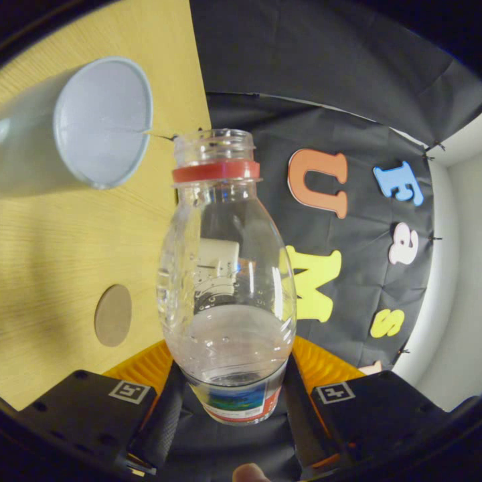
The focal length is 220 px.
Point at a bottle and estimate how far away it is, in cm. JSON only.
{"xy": [227, 294], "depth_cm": 8.0}
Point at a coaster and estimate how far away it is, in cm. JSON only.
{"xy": [114, 314], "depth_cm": 33.5}
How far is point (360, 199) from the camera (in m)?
0.880
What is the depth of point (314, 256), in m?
0.843
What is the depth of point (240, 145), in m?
0.077
